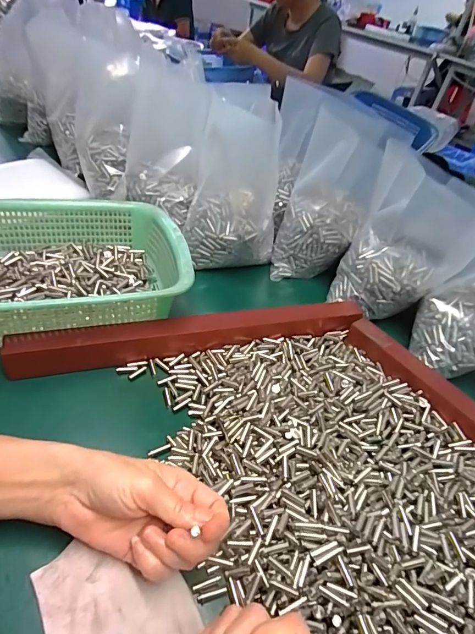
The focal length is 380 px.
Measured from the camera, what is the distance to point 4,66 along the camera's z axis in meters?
0.795

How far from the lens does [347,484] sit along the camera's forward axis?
328 millimetres

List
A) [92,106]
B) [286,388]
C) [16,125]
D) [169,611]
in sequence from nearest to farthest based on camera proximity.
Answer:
[169,611]
[286,388]
[92,106]
[16,125]

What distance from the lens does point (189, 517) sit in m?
0.253

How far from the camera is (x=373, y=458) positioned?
0.367 m

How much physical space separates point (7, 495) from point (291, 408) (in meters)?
0.241

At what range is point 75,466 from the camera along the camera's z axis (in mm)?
263

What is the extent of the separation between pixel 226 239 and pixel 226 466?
0.986 feet

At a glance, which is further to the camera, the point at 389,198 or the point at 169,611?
the point at 389,198

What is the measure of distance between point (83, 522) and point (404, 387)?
33.1cm

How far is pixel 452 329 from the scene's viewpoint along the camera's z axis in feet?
1.433

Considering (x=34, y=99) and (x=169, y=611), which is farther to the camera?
(x=34, y=99)

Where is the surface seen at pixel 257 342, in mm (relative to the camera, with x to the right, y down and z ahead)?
(23, 30, 448)

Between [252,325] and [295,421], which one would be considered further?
[252,325]

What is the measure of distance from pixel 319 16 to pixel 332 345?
1.316 meters

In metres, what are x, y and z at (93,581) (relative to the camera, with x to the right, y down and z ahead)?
(-0.098, 0.180, 0.260)

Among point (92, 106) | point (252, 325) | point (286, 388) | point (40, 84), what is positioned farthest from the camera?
point (40, 84)

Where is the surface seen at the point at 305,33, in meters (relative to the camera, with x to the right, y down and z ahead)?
(0.235, -0.969, 1.313)

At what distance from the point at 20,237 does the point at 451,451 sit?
561 mm

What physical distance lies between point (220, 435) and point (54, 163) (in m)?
0.610

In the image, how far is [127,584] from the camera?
0.262 metres

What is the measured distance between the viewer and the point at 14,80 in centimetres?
77.2

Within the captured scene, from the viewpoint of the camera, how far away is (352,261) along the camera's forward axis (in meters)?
0.511
